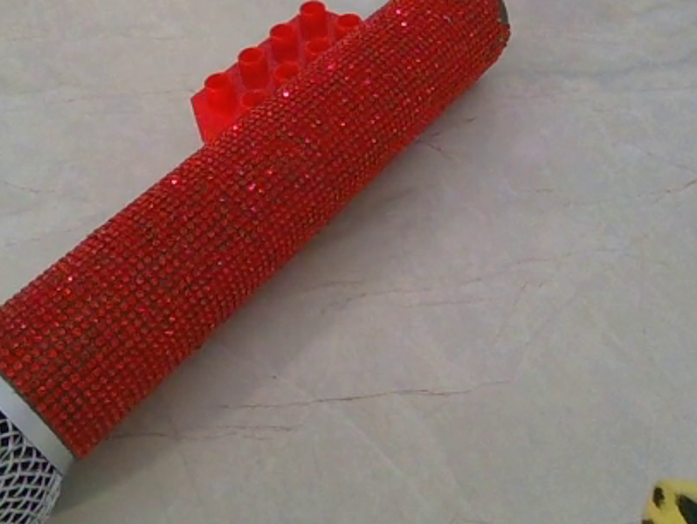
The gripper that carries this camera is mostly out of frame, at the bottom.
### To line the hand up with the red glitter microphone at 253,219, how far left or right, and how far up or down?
Left by 12mm; up by 8mm

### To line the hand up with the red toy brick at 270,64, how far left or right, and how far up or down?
Left by 11mm; up by 32mm

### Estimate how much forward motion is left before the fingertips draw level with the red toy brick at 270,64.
Around 169mm

